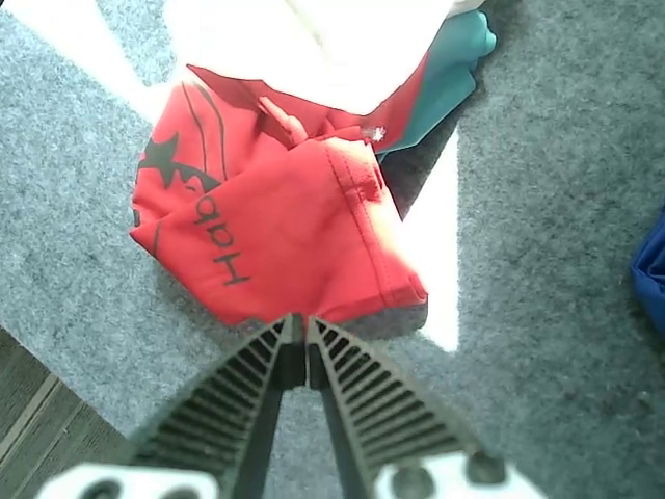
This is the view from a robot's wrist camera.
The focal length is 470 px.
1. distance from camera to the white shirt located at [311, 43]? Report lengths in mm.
Approximately 204 millimeters.
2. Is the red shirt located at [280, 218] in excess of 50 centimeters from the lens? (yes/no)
no
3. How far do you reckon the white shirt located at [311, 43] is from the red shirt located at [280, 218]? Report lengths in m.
Estimated: 0.08 meters.
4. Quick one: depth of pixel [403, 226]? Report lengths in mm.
I'd say 279 millimeters.
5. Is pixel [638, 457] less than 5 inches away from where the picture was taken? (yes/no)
no
